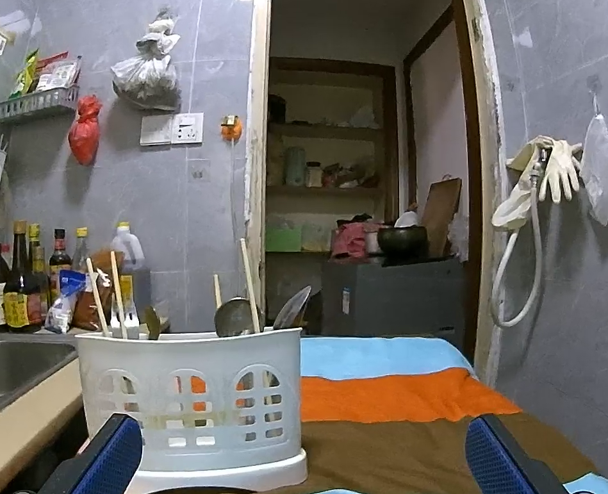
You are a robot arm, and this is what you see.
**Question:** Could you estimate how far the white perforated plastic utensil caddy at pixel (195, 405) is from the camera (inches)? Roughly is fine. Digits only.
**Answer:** 10

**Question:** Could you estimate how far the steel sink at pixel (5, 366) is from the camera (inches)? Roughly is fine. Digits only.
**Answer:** 26

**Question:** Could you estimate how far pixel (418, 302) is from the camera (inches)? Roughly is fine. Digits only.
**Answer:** 57

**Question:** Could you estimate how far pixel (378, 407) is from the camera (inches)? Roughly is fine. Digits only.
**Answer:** 17

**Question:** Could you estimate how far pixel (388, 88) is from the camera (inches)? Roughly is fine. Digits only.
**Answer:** 91

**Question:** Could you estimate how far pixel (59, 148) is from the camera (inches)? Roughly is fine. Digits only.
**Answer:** 38

